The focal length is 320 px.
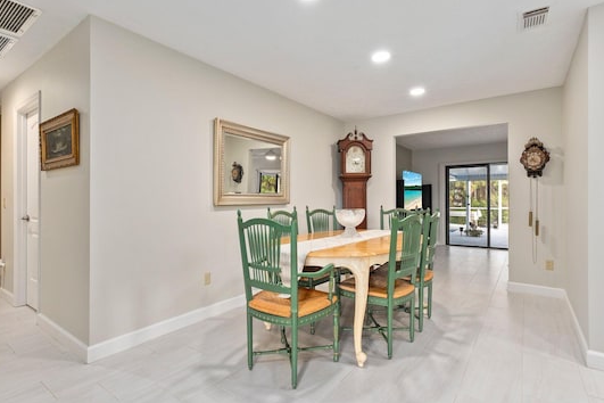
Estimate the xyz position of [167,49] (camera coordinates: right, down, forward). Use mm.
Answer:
(-1153, -1305, 2691)

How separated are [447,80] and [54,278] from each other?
421cm

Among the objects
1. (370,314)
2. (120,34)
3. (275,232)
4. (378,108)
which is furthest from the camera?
(378,108)

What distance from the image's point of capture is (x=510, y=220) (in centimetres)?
401

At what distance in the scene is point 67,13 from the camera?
2180 millimetres

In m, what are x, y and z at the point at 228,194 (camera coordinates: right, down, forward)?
(-0.76, -0.08, 3.25)

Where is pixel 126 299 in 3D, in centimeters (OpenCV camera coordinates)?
(-134, 75, 243)

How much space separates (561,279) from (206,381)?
3905 mm

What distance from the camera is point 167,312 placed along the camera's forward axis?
8.90ft

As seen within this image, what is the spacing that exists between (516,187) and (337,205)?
2422 mm

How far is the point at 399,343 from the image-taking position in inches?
98.2

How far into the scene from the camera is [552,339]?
2.57 meters

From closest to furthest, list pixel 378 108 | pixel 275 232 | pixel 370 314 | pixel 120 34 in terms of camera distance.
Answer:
pixel 275 232 < pixel 120 34 < pixel 370 314 < pixel 378 108

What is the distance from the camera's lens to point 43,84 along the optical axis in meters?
2.75

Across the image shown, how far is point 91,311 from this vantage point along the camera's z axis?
88.0 inches

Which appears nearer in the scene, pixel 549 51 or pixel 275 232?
pixel 275 232

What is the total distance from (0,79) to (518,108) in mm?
5876

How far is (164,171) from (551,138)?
422cm

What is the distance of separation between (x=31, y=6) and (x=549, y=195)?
510 centimetres

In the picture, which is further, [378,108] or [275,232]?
[378,108]

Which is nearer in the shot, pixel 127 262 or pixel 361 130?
pixel 127 262

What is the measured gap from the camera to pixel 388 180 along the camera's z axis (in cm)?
493

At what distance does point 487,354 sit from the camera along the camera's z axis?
2323 millimetres
